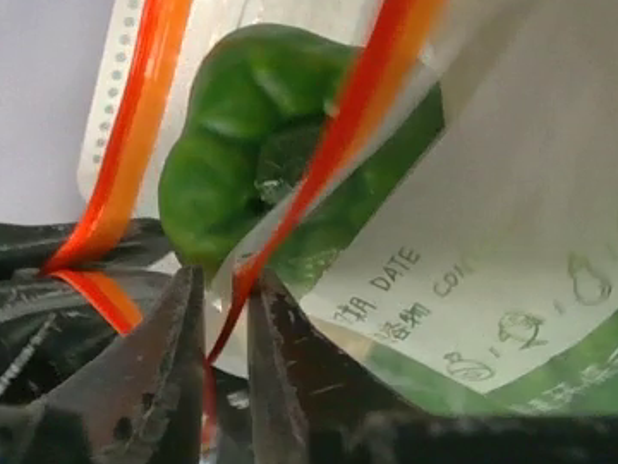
[request] is the spot at pixel column 290, row 260 closer than 0.3 meters to the camera
(Y/N)
[reply] Y.
[request] Find the distance between the spot at pixel column 361, row 256 and the camera. Tell me briefly.
[reply] Its depth is about 0.159 meters.
[request] Quick sanity check: the spot at pixel column 268, row 114 more than 0.11 meters out from the camera? (Y/N)
[reply] Y.
[request] distance camera the spot at pixel column 232, row 241
Tell me briefly.
[reply] About 0.162 meters from the camera.
